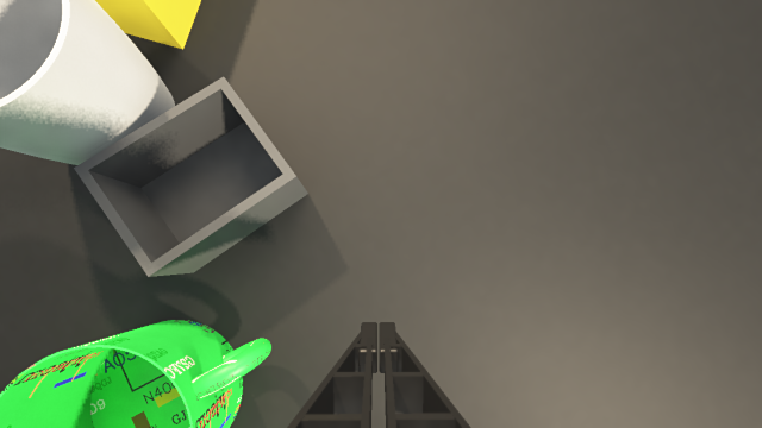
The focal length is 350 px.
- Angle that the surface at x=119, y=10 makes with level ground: 90°
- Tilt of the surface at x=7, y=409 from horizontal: 89°
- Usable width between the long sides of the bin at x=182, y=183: 5.9 cm
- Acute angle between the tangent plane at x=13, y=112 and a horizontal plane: 90°
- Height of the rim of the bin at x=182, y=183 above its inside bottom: 4.5 cm
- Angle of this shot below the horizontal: 81°
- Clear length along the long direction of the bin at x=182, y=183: 7.9 cm
